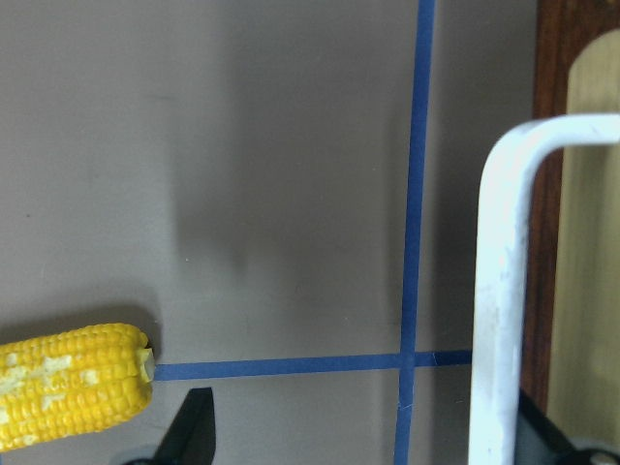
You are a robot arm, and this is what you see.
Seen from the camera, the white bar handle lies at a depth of 14.0 cm.
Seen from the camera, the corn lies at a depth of 20.3 cm.
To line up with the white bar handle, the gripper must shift right.
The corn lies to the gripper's left.
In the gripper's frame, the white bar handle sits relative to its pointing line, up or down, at 8.3 cm up.
